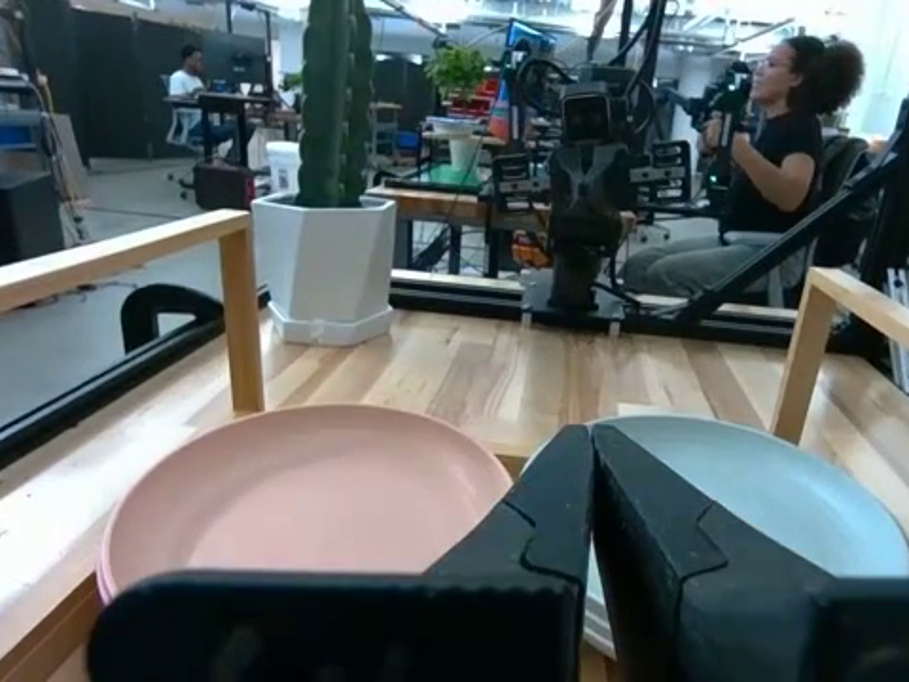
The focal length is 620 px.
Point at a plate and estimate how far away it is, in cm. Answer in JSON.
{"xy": [786, 491], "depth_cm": 37.0}
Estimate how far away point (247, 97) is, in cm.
431.1
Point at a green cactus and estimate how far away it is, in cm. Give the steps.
Position in the image: (336, 114)
Opposite edges: (306, 102), (368, 105)
Apparent size = sqrt((368 - 306)**2 + (105 - 102)**2) = 62 px
True size ~ 6.0 cm
Depth = focal length * true size / apparent size = 620 * 6.0 / 62 = 60.0 cm
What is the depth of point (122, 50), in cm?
426.0
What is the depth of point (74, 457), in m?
0.411
